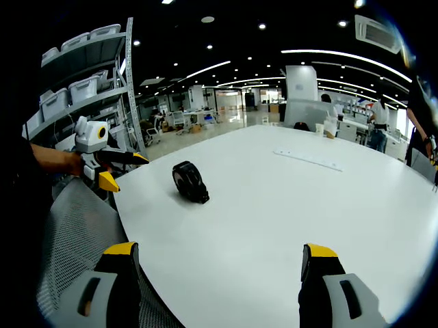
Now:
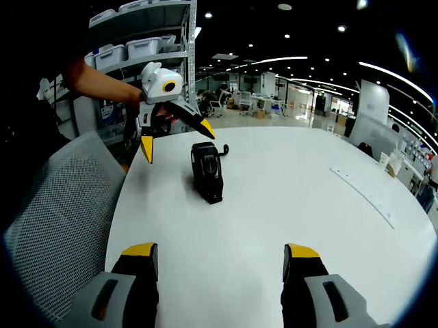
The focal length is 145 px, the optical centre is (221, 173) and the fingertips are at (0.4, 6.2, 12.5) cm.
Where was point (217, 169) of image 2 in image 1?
[199, 177]
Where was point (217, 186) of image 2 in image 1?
[203, 190]
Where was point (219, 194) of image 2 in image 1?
[206, 194]
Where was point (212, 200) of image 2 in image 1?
[203, 200]
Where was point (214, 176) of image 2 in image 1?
[198, 184]
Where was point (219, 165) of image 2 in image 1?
[199, 175]
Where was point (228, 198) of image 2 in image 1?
[213, 196]
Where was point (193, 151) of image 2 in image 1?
[176, 171]
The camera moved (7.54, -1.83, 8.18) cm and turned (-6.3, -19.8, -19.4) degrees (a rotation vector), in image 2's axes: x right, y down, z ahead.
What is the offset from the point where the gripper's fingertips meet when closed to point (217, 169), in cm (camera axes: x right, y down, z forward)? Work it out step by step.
Same point in image 1: (199, 177)
Lens distortion: small
With the camera's turn undone = (199, 177) rotated by (6.3, 19.8, 19.4) degrees = (251, 162)
Parallax in x = 251 - 217 = 34 px
Pixels from centre = 251 - 221 = 30 px
Depth = (focal length * move right - pixels from centre * move ahead) / parallax = (145 * 7.54 - 30 * 8.18) / 34 = (1093.3 - 245.4) / 34 = 847.9 / 34 = 24.9 cm
Right of the camera = (x - centre x) * depth / focal length = (217 - 221) * 24.9 / 145 = -0.7 cm
Down from the camera = (y - centre y) * depth / focal length = (169 - 173) * 24.9 / 145 = -0.7 cm
From the fingertips = (right, down, depth) - fingertips = (-0.7, -0.7, 24.9) - (0.4, 6.2, 12.5) = (-1.1, -6.9, 12.4) cm
Between the fingers? no
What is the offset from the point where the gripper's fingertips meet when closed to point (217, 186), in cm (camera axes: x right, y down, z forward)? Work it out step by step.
Same point in image 1: (203, 190)
Lens distortion: small
With the camera's turn undone = (203, 190) rotated by (6.3, 19.8, 19.4) degrees = (251, 176)
Parallax in x = 251 - 217 = 34 px
Pixels from centre = 251 - 221 = 30 px
Depth = (focal length * move right - pixels from centre * move ahead) / parallax = (145 * 7.54 - 30 * 8.18) / 34 = (1093.3 - 245.4) / 34 = 847.9 / 34 = 24.9 cm
Right of the camera ~ -0.5 cm
Down from the camera ~ 2.3 cm
From the fingertips = (right, down, depth) - fingertips = (-0.5, 2.3, 24.9) - (0.4, 6.2, 12.5) = (-0.9, -3.9, 12.4) cm
Between the fingers? no
